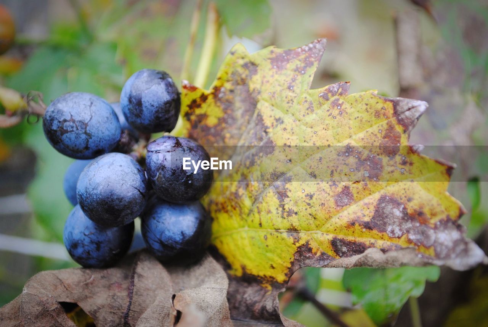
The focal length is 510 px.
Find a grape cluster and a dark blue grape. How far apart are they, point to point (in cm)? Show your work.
Grape cluster: at (129, 174), depth ≈ 9.7 cm
Dark blue grape: at (81, 125), depth ≈ 10.1 cm
Gap in the image plane ≈ 1.4 cm
Depth gap = 10.1 − 9.7 = 0.4 cm
Total distance = √(gap in the image plane² + depth gap²) = √(1.4² + 0.4²) = 1.5 cm
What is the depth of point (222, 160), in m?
0.116
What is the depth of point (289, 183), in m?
0.103
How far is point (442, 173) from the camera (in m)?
0.098
